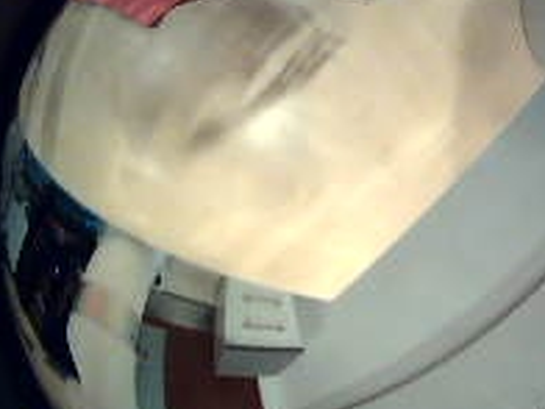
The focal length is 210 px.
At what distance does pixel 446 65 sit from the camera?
14.1 centimetres

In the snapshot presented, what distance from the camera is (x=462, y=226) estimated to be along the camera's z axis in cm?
49.1

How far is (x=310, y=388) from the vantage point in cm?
91.8

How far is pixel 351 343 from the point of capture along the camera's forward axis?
0.777 m

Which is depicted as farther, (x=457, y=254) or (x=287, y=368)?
(x=287, y=368)

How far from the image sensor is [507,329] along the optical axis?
25.3 cm

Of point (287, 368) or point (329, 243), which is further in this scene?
point (287, 368)

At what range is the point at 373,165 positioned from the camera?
8.44 inches

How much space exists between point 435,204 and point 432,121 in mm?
628

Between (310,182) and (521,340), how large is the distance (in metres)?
0.690

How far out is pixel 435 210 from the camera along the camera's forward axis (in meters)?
0.616

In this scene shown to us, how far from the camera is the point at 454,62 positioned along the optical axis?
0.448 ft

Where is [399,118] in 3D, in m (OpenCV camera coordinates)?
(0.124, -0.095, 0.182)

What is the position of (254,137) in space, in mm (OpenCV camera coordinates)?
(-19, -62, 204)

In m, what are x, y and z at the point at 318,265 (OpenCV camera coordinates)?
(0.064, 0.092, 0.304)

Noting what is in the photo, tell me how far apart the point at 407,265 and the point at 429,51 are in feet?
2.452

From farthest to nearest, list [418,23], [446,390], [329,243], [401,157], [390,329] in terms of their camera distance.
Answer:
[390,329] → [446,390] → [329,243] → [401,157] → [418,23]

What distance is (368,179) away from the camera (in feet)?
0.735

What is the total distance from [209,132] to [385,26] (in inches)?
7.31

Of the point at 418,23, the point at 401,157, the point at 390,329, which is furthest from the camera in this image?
the point at 390,329

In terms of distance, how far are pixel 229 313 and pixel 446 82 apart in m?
1.131

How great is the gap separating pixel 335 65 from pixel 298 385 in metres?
1.438

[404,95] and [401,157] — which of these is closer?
[404,95]
